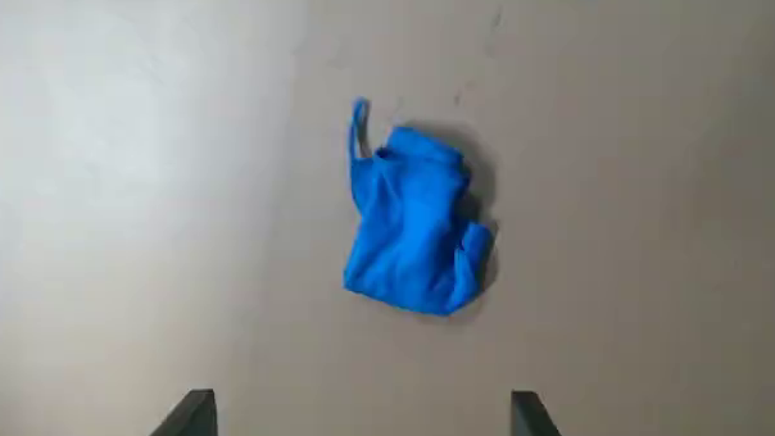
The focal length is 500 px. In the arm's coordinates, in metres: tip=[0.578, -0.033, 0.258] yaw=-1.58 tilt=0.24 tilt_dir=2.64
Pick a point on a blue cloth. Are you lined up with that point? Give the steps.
Blue cloth: at (416, 257)
Where the gripper would land: (419, 196)
Error right in the image ~ -0.002 m
Error up in the image ~ -0.049 m
Image right, in the arm's axes = (cos(yaw), sin(yaw)) = (cos(-1.58), sin(-1.58)) = (-0.009, -1.000)
Image up, in the arm's axes = (-sin(yaw), cos(yaw)) = (1.000, -0.009)
Move = error right * image right + error up * image up = -0.002 * (-0.009, -1.000) + (-0.049) * (1.000, -0.009) = (-0.049, 0.002) m
New position = tip + move = (0.578, -0.033) + (-0.049, 0.002) = (0.529, -0.031) m
Length of the move = sqrt((-0.049)**2 + 0.002**2) = 0.049 m
Lined up (within 0.02 m)? 0.049 >= 0.02, so no
